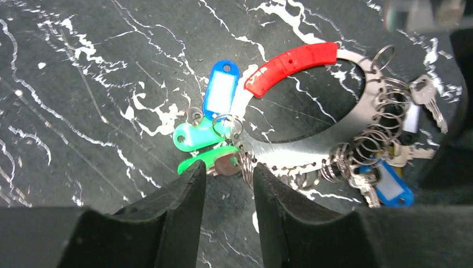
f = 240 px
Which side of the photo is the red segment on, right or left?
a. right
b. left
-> a
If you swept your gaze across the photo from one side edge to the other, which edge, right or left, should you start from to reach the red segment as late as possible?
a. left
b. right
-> a
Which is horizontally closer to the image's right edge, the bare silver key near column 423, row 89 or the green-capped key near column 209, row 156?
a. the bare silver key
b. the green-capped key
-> a
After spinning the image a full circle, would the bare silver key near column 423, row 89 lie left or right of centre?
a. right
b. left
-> a
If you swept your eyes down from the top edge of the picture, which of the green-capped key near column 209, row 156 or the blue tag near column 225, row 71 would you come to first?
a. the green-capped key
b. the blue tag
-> b
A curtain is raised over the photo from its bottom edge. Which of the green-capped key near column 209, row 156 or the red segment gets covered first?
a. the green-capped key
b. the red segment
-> a
